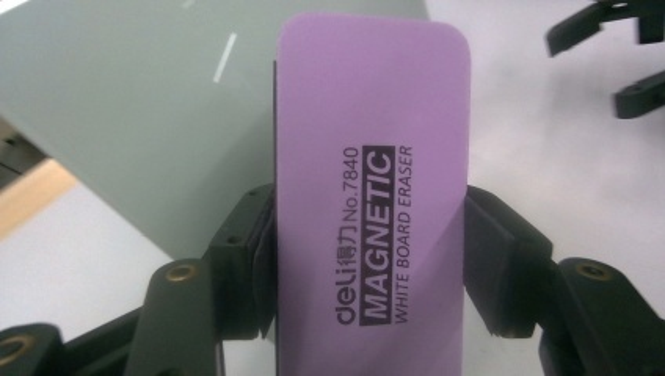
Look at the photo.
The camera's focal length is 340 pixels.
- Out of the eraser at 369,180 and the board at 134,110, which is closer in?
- the eraser
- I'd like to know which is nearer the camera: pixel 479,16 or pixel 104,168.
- pixel 104,168
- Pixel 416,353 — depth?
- 8.5 cm
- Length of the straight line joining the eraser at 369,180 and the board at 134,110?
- 7.9 cm
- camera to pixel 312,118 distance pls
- 8.0 cm
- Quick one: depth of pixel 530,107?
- 31.9 cm
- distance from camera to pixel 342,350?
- 8.0 cm
